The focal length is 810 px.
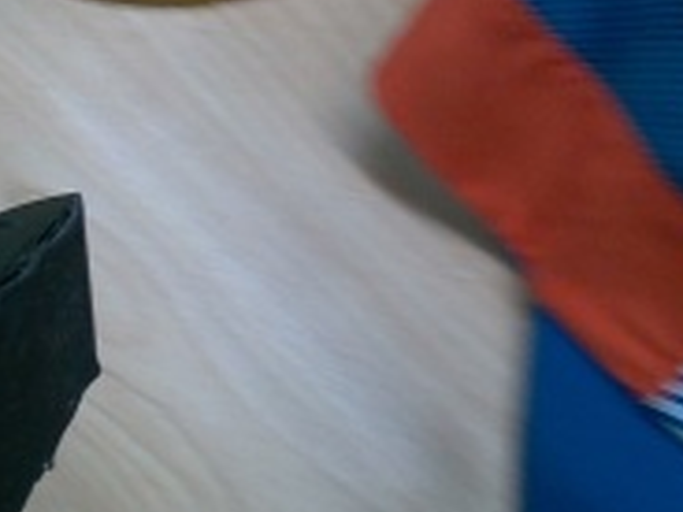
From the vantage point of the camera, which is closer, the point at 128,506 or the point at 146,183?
the point at 128,506

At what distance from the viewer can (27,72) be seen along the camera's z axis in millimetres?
189

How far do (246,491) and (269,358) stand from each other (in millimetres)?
26

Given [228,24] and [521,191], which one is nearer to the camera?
[521,191]

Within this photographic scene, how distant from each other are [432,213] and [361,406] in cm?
4.7

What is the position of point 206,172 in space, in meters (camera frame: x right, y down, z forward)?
(-0.031, -0.019, 0.184)

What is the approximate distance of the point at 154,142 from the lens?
0.607 ft

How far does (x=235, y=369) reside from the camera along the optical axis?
0.552 feet

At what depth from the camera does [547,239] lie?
0.558 feet

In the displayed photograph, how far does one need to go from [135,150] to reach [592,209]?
3.99 inches

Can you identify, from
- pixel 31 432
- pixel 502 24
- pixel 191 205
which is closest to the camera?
pixel 31 432

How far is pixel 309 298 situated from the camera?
175 mm

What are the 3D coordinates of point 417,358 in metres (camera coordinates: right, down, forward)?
(0.016, 0.021, 0.173)

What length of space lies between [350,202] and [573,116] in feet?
0.173

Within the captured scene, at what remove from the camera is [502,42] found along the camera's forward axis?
15.6 cm

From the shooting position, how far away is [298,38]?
20.0 centimetres

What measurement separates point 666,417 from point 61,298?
118 millimetres

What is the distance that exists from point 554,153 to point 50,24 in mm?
125

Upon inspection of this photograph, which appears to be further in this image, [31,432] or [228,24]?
[228,24]

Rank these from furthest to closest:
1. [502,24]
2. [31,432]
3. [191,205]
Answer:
[191,205] → [502,24] → [31,432]

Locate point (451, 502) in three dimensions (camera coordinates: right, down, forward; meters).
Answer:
(0.021, 0.048, 0.163)

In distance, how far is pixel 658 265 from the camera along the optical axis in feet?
0.512

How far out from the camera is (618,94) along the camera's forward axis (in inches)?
6.12
